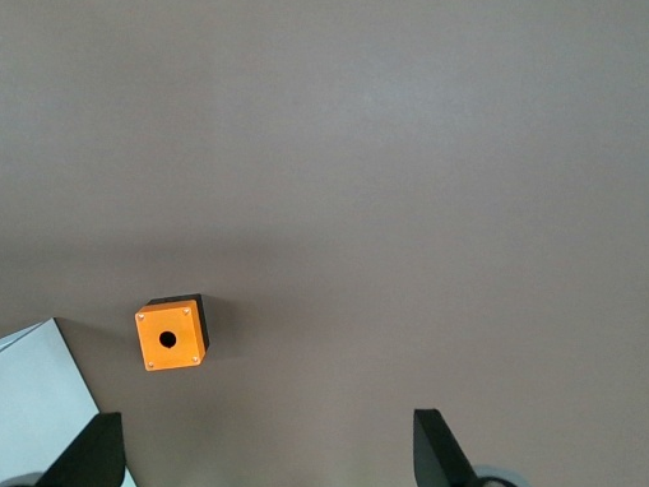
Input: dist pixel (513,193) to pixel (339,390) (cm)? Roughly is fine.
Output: 36
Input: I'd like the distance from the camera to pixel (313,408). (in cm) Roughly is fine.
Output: 70
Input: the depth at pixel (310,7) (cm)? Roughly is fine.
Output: 60
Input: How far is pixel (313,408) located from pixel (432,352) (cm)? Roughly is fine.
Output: 19
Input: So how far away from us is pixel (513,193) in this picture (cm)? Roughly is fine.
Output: 65
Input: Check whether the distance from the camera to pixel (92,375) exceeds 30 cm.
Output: yes
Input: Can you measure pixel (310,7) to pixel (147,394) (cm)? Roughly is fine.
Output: 57
